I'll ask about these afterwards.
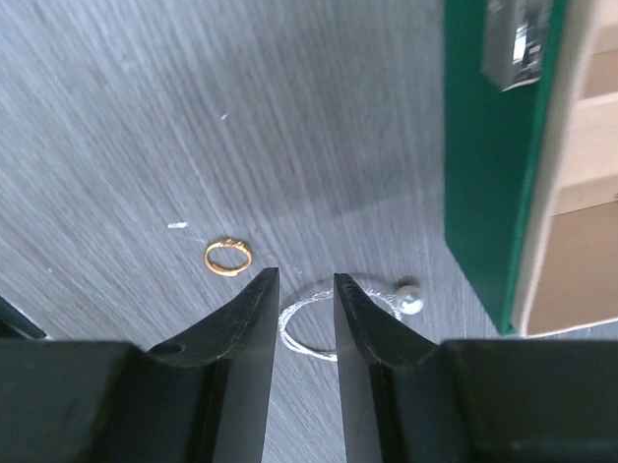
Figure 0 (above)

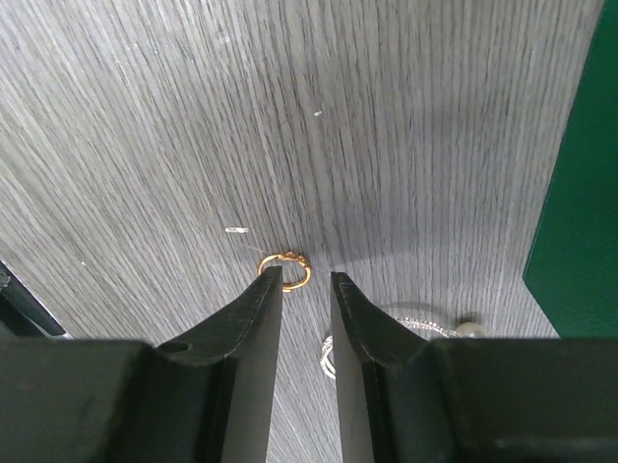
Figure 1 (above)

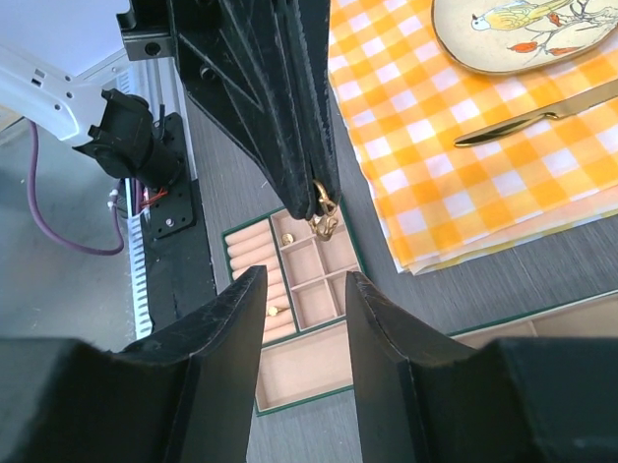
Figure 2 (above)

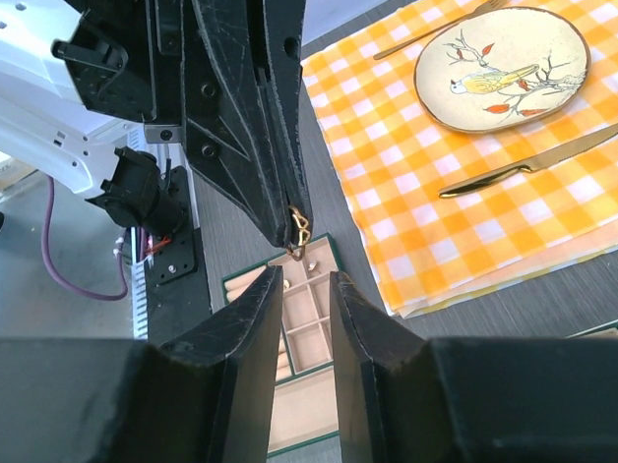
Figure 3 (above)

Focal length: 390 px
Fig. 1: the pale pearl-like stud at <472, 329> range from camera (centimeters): 18
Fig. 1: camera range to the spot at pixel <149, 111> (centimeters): 12
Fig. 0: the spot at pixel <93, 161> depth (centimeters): 15
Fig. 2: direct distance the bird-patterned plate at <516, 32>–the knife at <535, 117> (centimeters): 11
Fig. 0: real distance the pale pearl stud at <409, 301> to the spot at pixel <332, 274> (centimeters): 4
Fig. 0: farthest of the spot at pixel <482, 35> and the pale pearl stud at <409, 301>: pale pearl stud at <409, 301>
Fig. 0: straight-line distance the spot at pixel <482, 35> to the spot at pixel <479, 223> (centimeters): 6
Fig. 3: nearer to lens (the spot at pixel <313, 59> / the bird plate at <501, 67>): bird plate at <501, 67>
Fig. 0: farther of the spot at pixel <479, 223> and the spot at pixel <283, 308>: spot at pixel <283, 308>
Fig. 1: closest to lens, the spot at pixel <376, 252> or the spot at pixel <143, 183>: spot at pixel <143, 183>
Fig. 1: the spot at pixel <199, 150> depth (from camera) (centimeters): 13
